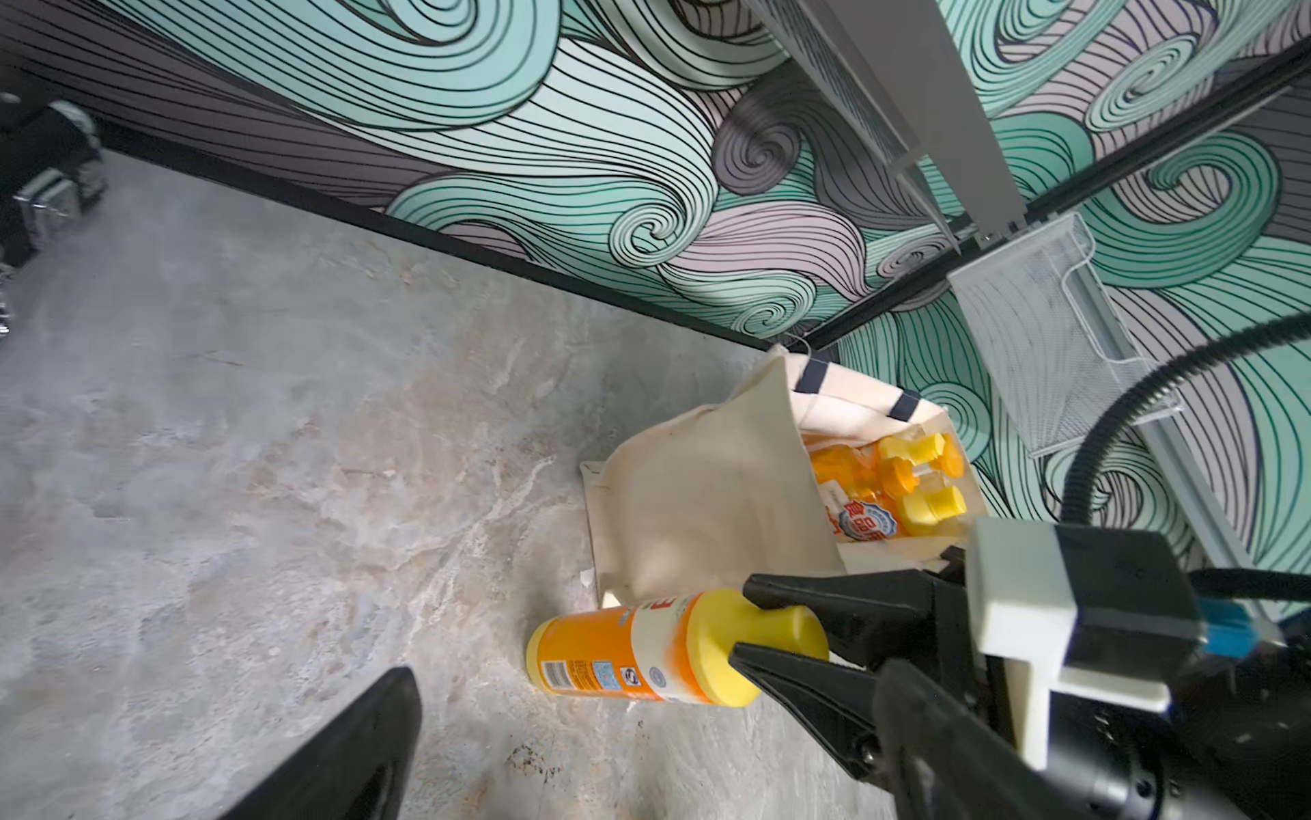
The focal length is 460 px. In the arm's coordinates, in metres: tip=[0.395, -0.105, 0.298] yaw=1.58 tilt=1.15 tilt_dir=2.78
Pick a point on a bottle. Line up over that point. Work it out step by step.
Bottle: pixel (653, 650)
Spot straight below the gripper: (351, 705)
Offset right in the picture ≈ 0.116 m
Offset up in the picture ≈ 0.024 m
Picture right, in the arm's axes = (cos(yaw), sin(yaw)) = (cos(1.58), sin(1.58)) = (-0.009, 1.000)
Picture up, in the arm's axes = (-sin(yaw), cos(yaw)) = (-1.000, -0.009)
Move = offset right × picture right + offset up × picture up = 0.116 × (-0.009, 1.000) + 0.024 × (-1.000, -0.009) = (-0.025, 0.116) m
New position = tip + move = (0.395, -0.105) + (-0.025, 0.116) = (0.370, 0.011) m
Distance to move = √((-0.025)² + 0.116²) = 0.119 m
Lined up before moving (within 0.02 m)? 0.119 ≥ 0.02, so no
